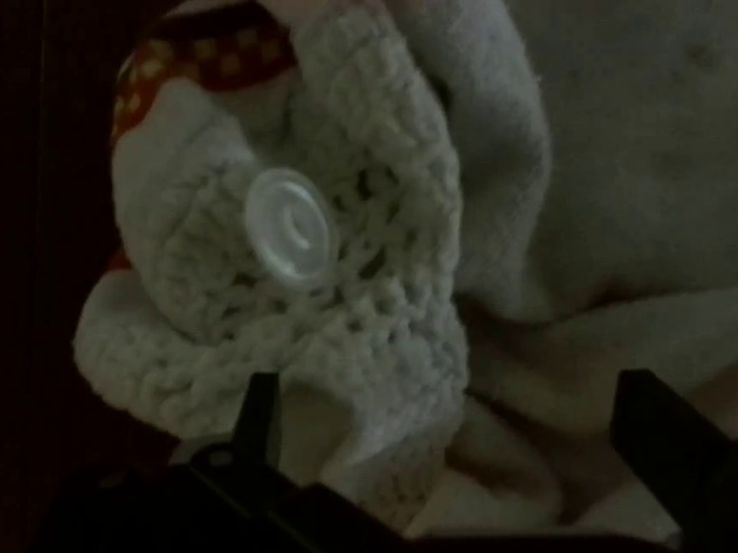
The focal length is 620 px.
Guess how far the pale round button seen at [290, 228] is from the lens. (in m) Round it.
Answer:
0.16
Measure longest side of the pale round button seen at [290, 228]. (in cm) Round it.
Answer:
3
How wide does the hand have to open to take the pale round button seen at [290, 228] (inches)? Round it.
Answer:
1
